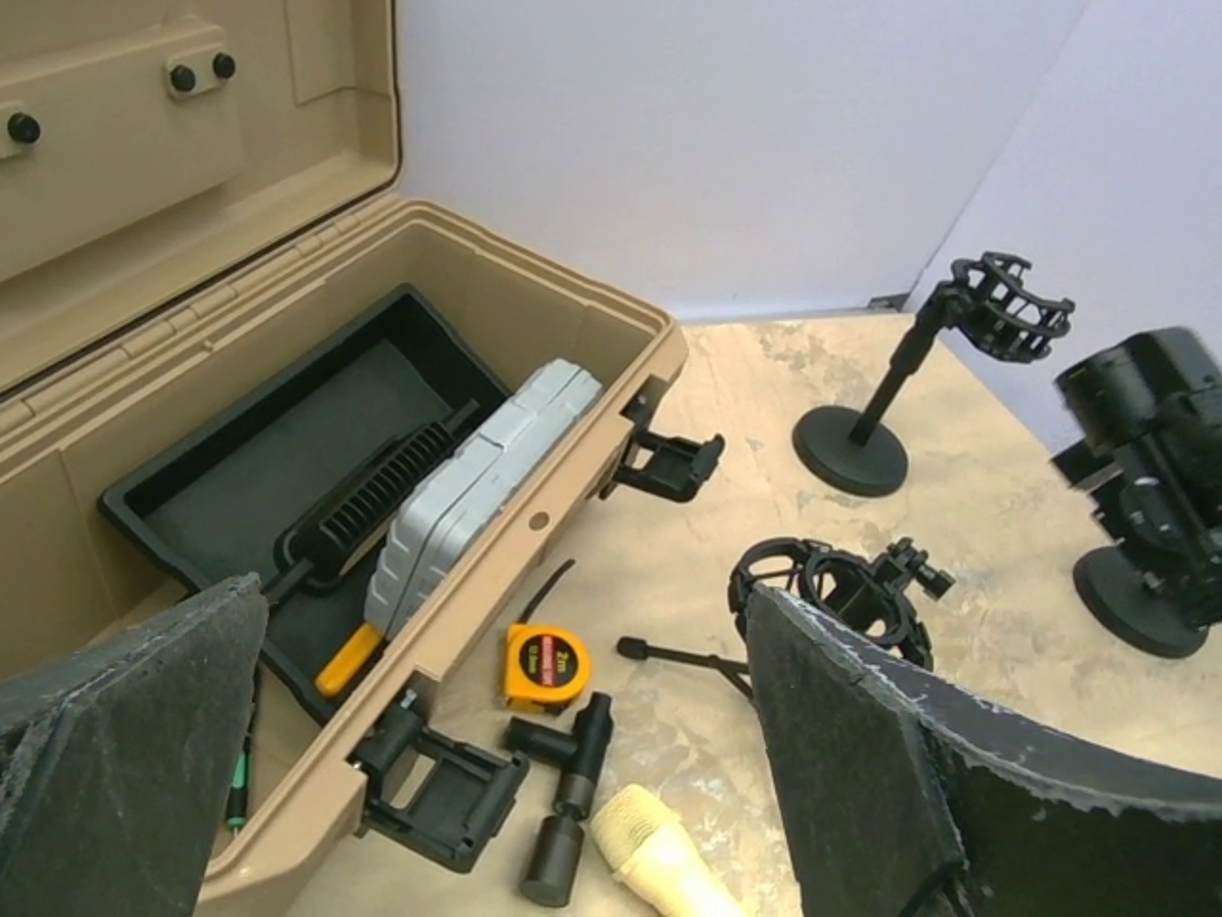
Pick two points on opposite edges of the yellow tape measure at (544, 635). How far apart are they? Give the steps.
Real size ~ 4.6 cm
Edge pixels: (508, 633), (577, 638)
Size in pixels = sqrt((577 - 508)**2 + (638 - 633)**2) = 69 px
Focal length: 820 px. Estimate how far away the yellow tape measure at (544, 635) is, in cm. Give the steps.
Distance from the camera = focal length * real size / size in pixels = 820 * 4.6 / 69 = 54.7 cm
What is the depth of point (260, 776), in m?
0.46
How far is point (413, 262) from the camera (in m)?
0.62
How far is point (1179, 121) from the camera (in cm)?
73.4
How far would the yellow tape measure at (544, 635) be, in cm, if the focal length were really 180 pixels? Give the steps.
Distance from the camera = focal length * real size / size in pixels = 180 * 4.6 / 69 = 12.0 cm
